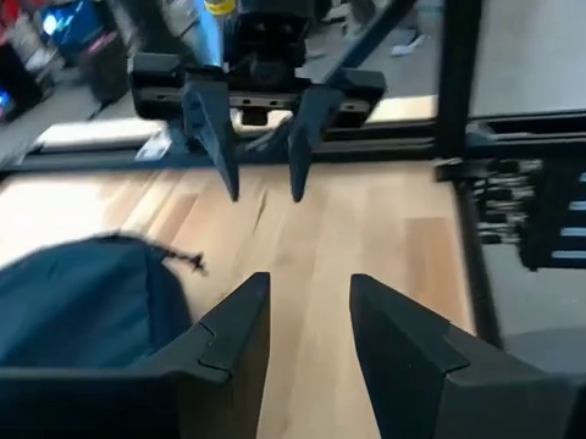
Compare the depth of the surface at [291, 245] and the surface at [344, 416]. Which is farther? the surface at [291, 245]
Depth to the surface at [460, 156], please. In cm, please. about 48.7 cm
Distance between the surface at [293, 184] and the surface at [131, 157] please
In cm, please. about 46.8 cm
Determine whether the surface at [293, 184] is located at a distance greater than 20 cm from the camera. yes
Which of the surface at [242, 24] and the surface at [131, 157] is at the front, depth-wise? the surface at [242, 24]
